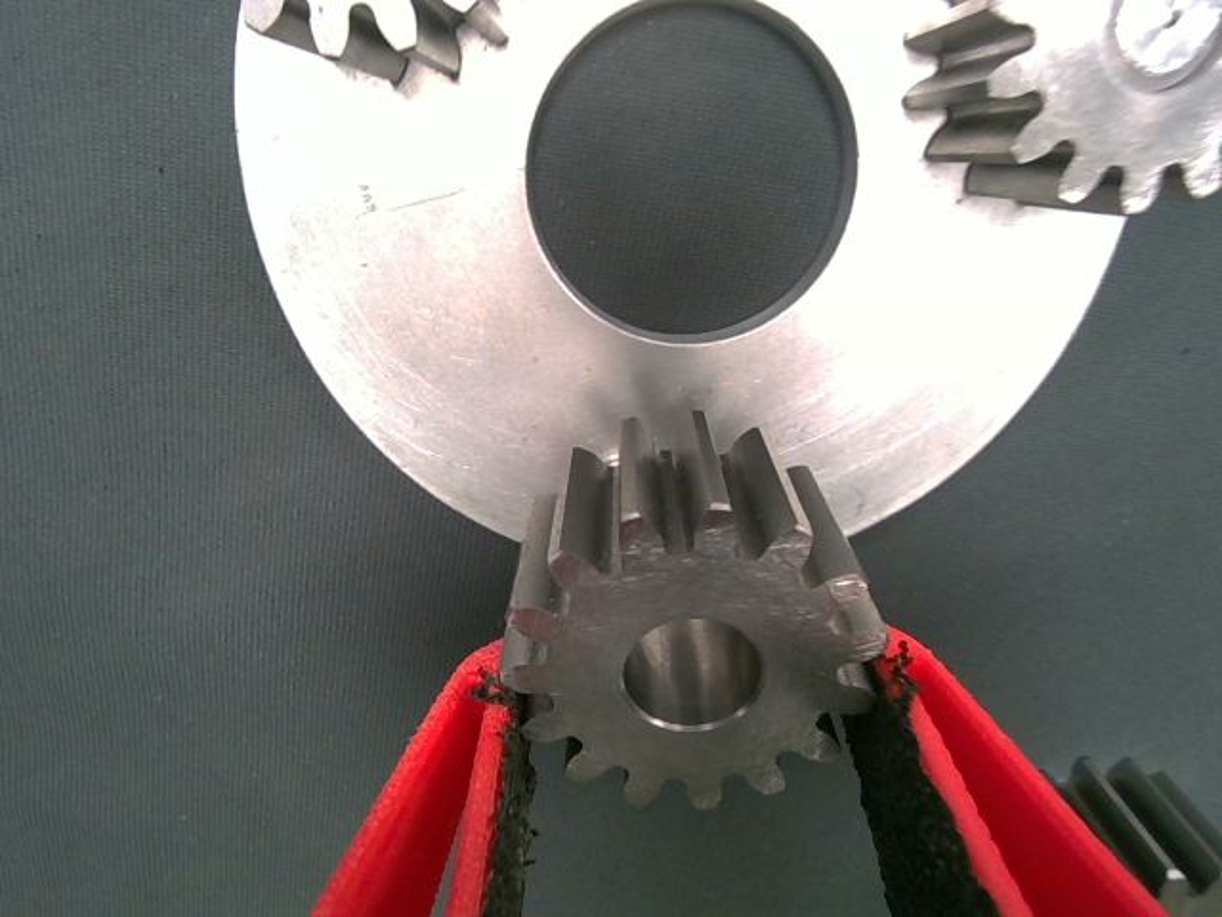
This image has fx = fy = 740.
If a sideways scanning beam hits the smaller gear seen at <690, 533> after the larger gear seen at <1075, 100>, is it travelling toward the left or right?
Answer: left
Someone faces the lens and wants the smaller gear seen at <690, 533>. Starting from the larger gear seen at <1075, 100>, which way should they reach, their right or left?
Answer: right
